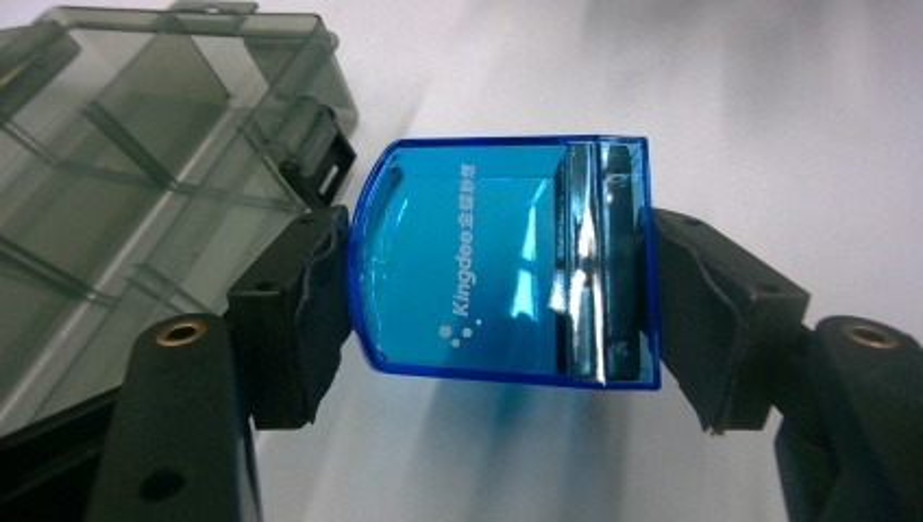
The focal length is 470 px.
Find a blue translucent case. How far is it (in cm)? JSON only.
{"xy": [503, 281], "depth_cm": 9.1}
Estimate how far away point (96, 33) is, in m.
0.186
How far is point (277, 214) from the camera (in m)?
0.146
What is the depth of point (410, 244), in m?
0.096
